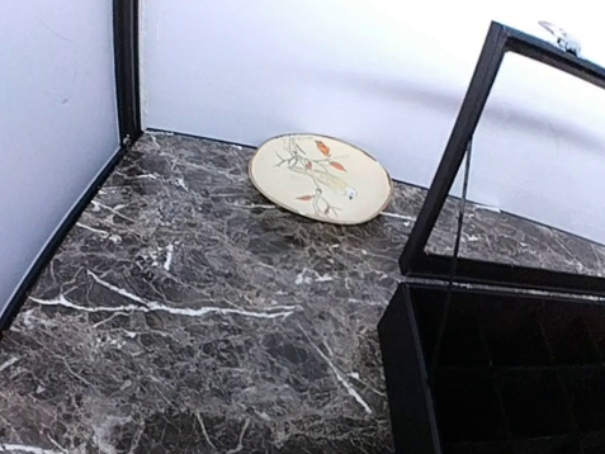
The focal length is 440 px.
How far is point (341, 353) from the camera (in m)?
0.429
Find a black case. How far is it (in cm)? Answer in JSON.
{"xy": [543, 388], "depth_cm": 37.9}
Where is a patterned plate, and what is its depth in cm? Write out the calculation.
Location: (317, 176)
Opposite edges: (253, 155), (388, 200)
Apparent size = √((388 - 253)² + (200 - 155)²) = 142 px
True size ≈ 19.4 cm
Depth = focal length × true size / apparent size = 440 × 19.4 / 142 = 60.1 cm
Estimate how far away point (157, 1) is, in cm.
51.8
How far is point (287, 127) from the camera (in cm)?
64.7
